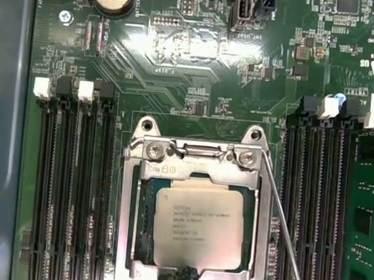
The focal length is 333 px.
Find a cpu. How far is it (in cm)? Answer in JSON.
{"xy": [197, 226], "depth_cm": 16.1}
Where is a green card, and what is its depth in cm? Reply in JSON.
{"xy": [369, 224], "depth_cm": 15.0}
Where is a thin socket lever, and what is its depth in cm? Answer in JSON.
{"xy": [287, 240], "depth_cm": 16.8}
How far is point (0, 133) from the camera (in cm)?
15.0
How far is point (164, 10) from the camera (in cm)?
17.2
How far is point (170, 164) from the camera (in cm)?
16.4
